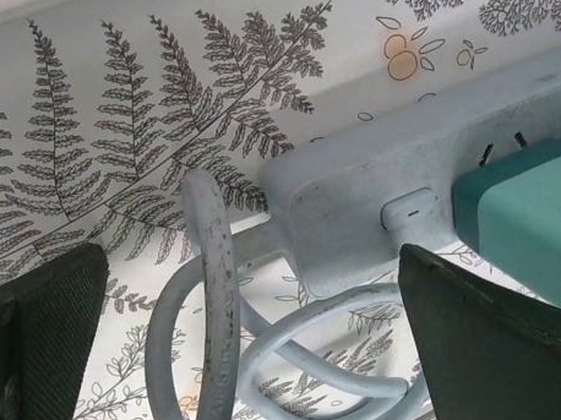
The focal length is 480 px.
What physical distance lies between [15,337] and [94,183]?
59mm

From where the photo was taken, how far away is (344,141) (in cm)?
15.2

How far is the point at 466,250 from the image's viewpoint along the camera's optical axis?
213 millimetres

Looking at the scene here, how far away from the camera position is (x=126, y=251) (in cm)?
15.3

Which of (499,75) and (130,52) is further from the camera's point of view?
(499,75)

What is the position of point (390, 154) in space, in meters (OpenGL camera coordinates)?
(0.031, 0.016, -0.141)

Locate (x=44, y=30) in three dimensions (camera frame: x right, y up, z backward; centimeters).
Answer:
(-6.0, 4.6, -11.7)

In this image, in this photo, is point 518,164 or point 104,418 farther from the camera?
point 104,418

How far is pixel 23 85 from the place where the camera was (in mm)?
120

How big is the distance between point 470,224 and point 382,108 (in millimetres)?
48

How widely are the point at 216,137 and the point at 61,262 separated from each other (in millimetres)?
58

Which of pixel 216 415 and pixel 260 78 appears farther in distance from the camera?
pixel 260 78

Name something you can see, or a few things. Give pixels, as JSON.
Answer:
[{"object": "coiled grey cable", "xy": [213, 301]}]

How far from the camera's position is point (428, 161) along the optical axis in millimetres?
146

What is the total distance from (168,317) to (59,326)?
0.030 m

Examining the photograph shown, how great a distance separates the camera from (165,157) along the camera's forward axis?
14.4cm

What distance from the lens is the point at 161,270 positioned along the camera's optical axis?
161mm

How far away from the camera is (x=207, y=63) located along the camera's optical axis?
13.6 centimetres
